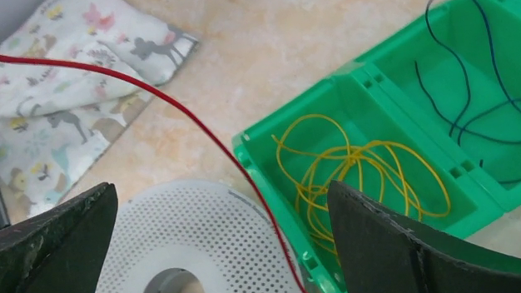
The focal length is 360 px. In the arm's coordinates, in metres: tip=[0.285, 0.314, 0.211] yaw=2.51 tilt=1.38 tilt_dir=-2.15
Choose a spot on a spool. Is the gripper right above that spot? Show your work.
Spool: at (212, 239)
Spot straight below the gripper: (275, 254)
Error right in the picture ≈ -0.048 m
Error up in the picture ≈ 0.015 m
Picture right, in the arm's axes = (cos(yaw), sin(yaw)) = (cos(2.51), sin(2.51)) = (-0.807, 0.590)
Picture up, in the arm's axes = (-sin(yaw), cos(yaw)) = (-0.590, -0.807)
Move = error right × picture right + error up × picture up = -0.048 × (-0.807, 0.590) + 0.015 × (-0.590, -0.807) = (0.030, -0.040) m
Target = tip + move = (0.285, 0.314) + (0.030, -0.040) = (0.315, 0.274) m
Length of the move = √(0.030² + (-0.040)²) = 0.050 m
Lined up (within 0.02 m)? 0.050 ≥ 0.02, so no
